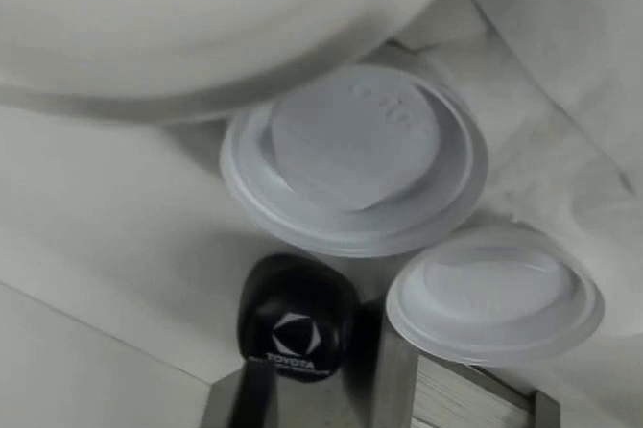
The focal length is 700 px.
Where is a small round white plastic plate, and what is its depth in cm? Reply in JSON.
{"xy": [497, 305], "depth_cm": 32.8}
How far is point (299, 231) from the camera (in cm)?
28.3
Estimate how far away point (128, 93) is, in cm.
14.4
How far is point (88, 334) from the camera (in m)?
0.407
